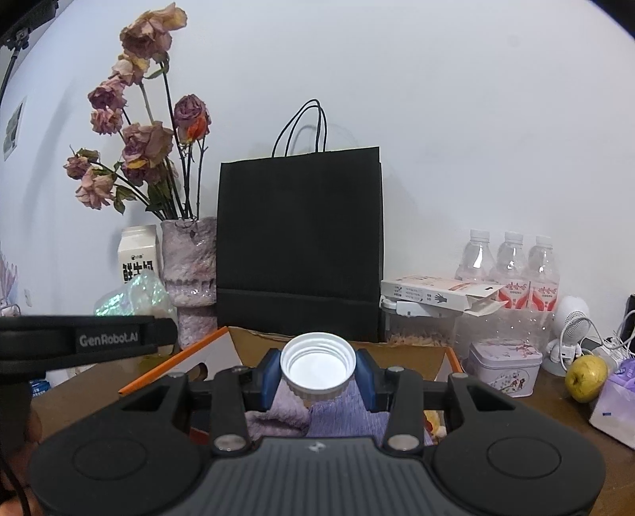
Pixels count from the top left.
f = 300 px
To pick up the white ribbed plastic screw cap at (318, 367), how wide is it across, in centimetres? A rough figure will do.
4 centimeters

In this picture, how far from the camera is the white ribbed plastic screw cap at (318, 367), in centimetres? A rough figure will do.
14 centimeters

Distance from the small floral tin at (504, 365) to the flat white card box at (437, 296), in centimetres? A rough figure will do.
14 centimeters

